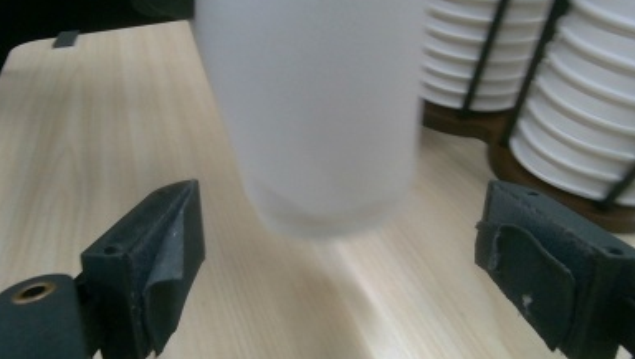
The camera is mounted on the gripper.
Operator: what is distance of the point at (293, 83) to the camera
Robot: 9.2 cm
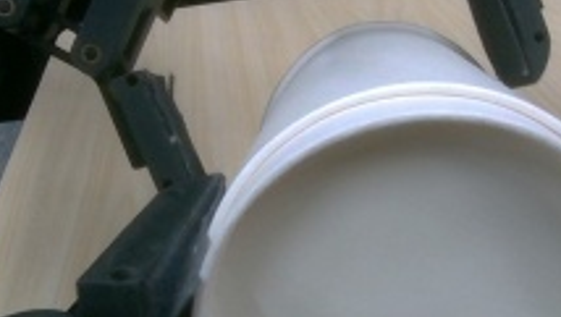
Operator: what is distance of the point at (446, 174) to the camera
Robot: 6.3 cm
